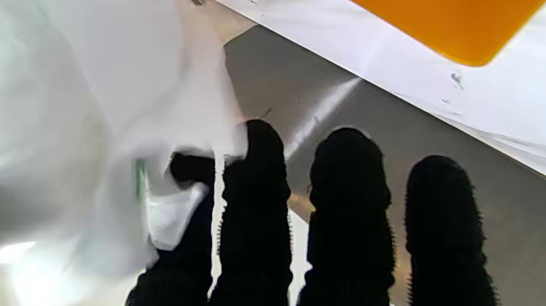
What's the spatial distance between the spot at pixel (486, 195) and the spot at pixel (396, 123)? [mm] approx. 119 millimeters
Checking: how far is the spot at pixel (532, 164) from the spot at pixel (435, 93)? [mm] approx. 108 millimeters
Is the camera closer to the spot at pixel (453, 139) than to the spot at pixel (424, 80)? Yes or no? no
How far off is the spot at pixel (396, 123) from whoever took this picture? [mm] approx. 465 millimeters
